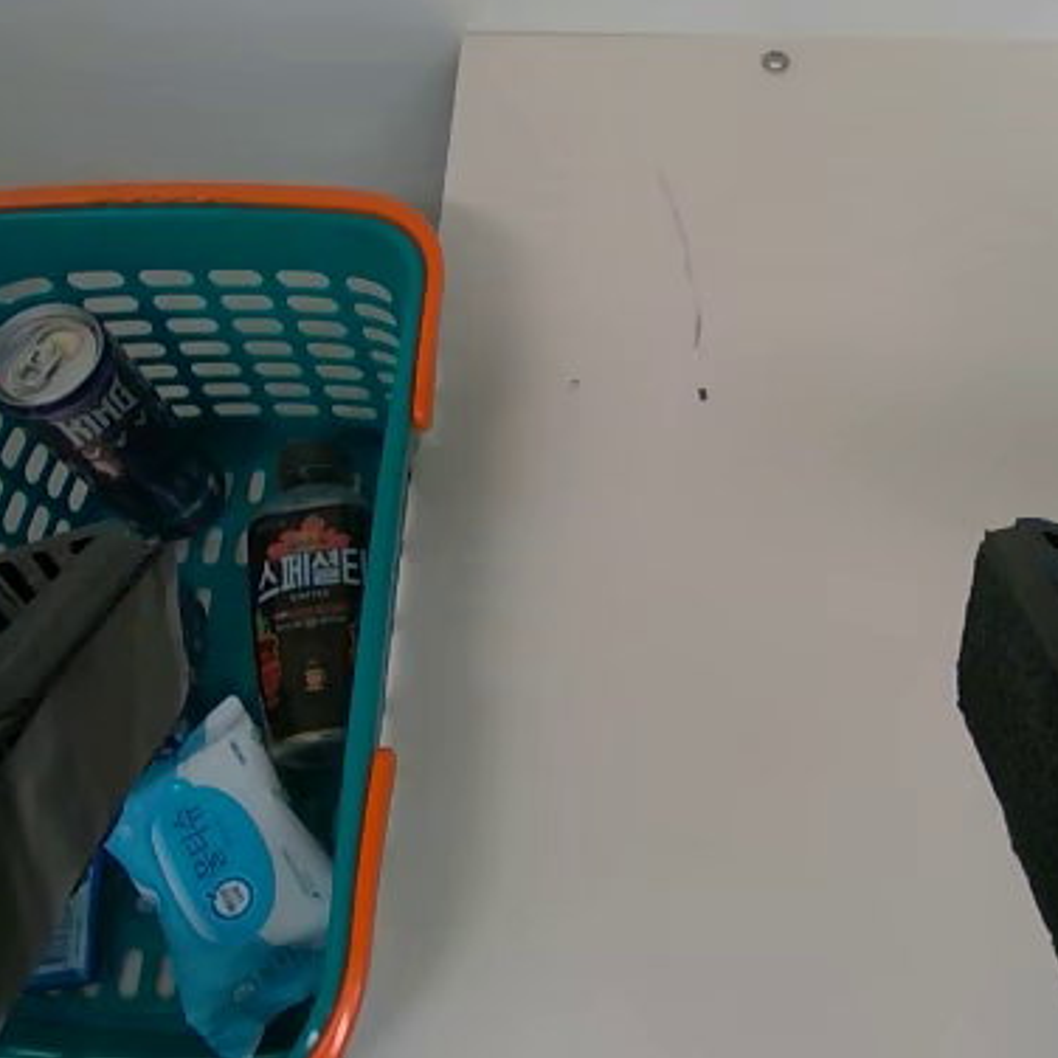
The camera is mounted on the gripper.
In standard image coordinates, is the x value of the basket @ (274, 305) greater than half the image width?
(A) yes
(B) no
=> B
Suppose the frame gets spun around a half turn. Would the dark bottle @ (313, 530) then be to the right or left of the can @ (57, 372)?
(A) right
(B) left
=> B
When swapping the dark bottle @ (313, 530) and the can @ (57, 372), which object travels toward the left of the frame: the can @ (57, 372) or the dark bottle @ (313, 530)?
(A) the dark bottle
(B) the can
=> A
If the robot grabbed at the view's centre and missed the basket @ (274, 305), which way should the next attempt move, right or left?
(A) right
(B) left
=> B
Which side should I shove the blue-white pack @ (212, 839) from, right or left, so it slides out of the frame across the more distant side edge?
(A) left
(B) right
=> A
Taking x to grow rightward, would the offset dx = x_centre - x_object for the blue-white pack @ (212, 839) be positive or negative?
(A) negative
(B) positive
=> B
